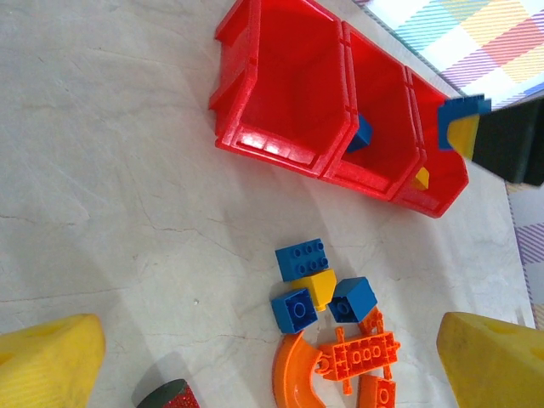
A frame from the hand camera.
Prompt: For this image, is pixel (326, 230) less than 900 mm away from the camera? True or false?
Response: true

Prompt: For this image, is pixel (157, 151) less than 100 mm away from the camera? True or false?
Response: false

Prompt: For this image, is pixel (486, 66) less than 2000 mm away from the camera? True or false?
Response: true

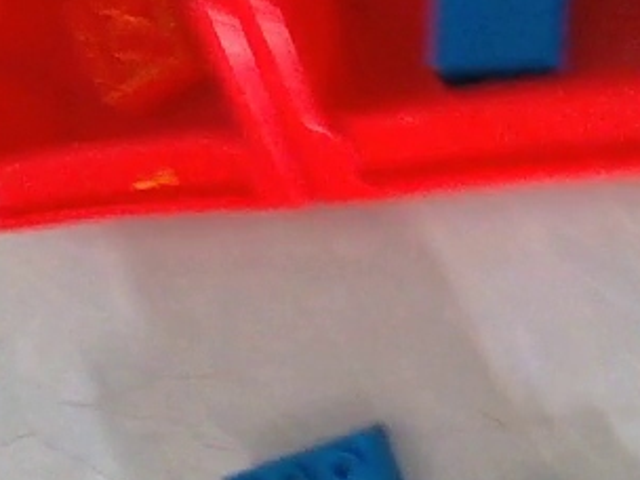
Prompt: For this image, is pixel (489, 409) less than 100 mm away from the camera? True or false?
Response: false

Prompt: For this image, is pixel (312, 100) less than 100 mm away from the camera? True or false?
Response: false

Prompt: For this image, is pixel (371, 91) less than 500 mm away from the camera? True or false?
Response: true

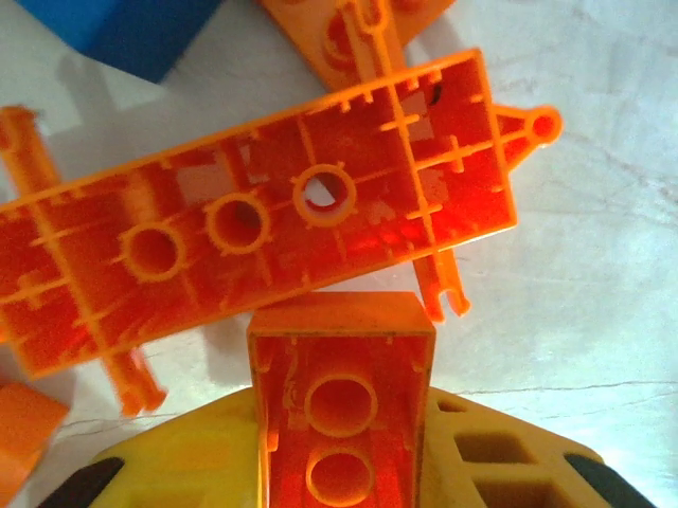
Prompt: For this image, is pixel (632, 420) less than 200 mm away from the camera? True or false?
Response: true

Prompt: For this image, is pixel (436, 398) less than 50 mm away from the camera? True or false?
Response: false

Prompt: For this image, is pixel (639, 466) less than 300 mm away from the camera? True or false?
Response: true

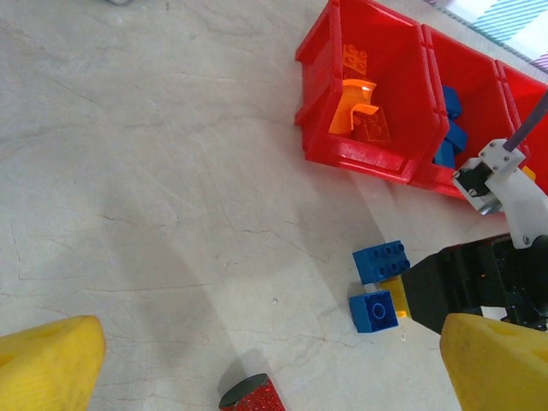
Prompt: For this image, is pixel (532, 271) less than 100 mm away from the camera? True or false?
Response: false

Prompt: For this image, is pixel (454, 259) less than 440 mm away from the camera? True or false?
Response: true

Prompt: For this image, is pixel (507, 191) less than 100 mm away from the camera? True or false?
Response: false

